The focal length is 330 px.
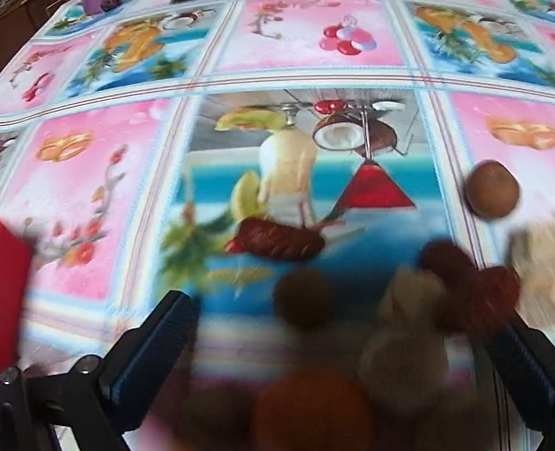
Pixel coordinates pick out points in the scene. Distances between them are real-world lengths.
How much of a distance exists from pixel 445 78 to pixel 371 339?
157mm

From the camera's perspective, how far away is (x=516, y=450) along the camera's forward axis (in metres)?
0.073

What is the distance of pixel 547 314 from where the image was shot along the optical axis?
0.273 ft

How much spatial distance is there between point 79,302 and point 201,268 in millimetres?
62

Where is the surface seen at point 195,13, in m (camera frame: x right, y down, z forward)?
(-0.081, -0.184, 0.247)

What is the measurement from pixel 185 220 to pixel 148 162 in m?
0.045

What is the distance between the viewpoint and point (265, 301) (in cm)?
11.7

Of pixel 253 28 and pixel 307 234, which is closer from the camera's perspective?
pixel 307 234

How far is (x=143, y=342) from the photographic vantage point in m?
0.085

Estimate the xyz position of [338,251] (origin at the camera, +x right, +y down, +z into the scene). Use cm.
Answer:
(2.3, 1.0, 12.3)

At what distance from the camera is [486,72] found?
16.8cm

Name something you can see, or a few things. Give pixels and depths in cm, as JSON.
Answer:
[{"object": "brown round fruit", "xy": [305, 298], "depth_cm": 10.0}]

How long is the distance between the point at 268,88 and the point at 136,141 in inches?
3.14

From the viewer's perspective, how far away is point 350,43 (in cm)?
19.3

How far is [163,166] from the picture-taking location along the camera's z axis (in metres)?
0.156

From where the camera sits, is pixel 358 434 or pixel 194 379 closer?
pixel 358 434

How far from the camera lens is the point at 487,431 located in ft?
0.264

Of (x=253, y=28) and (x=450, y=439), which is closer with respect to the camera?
(x=450, y=439)
